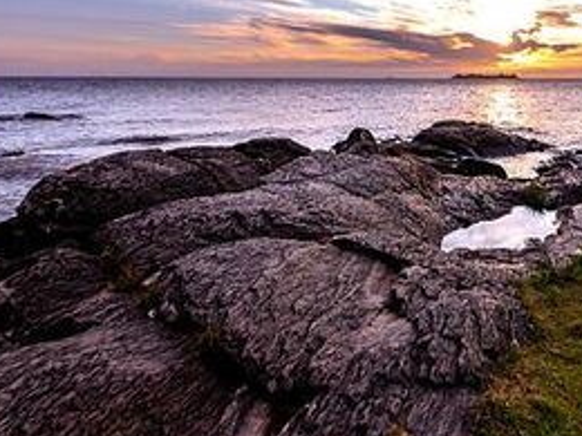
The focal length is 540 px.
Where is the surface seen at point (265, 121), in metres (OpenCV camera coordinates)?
(-2.56, -12.79, 72.93)

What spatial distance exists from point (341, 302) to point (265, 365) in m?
1.53

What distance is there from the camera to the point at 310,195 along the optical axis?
14179mm

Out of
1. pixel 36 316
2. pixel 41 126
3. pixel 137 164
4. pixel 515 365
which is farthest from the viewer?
pixel 41 126

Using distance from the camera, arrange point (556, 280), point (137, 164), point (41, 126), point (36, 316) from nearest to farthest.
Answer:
1. point (556, 280)
2. point (36, 316)
3. point (137, 164)
4. point (41, 126)

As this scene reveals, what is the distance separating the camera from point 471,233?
1549cm

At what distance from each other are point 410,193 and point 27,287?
10.8m

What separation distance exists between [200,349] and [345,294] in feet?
6.64

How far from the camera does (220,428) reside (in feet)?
21.5

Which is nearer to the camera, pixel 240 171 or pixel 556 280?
pixel 556 280

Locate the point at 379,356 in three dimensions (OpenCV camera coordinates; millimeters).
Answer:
(1075, 1530, 6363)

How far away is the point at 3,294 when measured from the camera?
421 inches

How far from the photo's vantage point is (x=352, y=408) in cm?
577

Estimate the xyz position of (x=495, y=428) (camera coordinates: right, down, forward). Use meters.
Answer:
(1.89, 1.89, 4.93)

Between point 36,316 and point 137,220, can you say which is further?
point 137,220

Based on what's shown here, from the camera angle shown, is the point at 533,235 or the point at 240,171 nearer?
the point at 533,235

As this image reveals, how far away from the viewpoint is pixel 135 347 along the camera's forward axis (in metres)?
8.15

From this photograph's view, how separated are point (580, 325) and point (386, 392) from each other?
2.97 meters

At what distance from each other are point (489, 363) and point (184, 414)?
349 cm

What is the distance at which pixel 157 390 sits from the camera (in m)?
7.38

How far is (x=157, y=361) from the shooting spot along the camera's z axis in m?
7.80

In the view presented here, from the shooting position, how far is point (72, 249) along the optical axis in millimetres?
11838

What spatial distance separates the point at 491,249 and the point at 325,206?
4.19 meters
